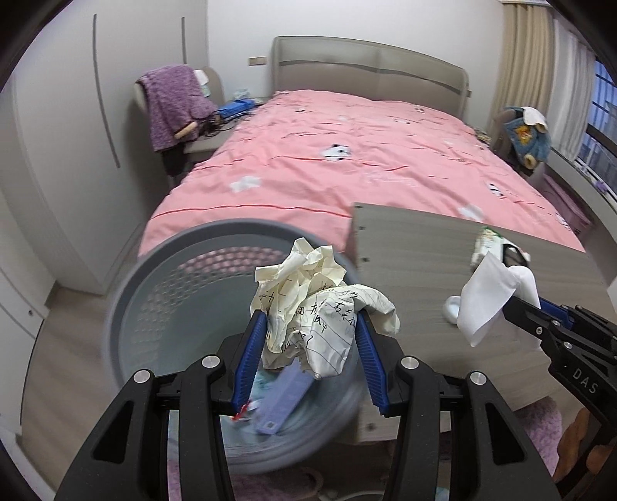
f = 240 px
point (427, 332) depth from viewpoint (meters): 0.214
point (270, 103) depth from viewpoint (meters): 1.480
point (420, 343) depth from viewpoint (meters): 0.206
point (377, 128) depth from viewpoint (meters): 0.942
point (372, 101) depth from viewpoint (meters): 1.507
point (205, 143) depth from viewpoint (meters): 1.008
